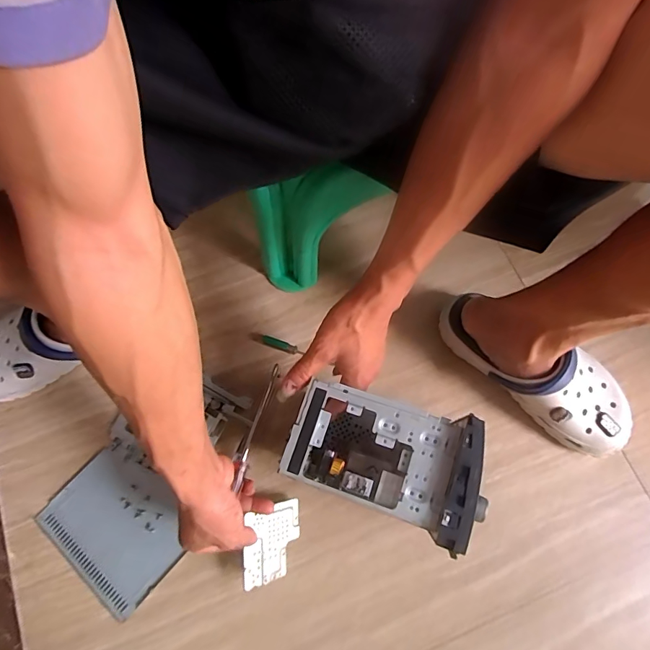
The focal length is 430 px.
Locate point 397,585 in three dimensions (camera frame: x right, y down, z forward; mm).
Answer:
(90, 322, 527)

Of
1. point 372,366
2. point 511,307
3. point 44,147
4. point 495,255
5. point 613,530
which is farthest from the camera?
point 495,255

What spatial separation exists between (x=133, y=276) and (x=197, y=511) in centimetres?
23.5

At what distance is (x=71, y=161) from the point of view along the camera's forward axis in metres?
0.21

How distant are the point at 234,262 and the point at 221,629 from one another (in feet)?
1.58

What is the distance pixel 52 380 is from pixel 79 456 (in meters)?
0.11

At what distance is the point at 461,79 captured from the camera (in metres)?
0.29

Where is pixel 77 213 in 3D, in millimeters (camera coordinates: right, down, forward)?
(-131, -59, 230)

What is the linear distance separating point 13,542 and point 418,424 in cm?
53.2

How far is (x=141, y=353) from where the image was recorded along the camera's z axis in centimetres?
29.2

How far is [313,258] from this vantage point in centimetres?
57.1

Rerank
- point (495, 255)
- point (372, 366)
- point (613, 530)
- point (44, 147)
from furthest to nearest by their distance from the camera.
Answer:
point (495, 255)
point (613, 530)
point (372, 366)
point (44, 147)

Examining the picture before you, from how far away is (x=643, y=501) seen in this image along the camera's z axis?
55.0 centimetres

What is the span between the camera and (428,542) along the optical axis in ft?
1.77

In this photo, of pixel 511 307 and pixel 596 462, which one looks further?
pixel 596 462

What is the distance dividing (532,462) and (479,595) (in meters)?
0.18

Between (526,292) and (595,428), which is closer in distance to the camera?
(526,292)

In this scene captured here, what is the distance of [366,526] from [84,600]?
0.35 m

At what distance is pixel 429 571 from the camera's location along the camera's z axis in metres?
0.53

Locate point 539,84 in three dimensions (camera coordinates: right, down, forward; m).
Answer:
(0.133, -0.148, 0.267)

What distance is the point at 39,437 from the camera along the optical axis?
0.58m

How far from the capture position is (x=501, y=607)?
515 millimetres

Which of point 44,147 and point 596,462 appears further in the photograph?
point 596,462
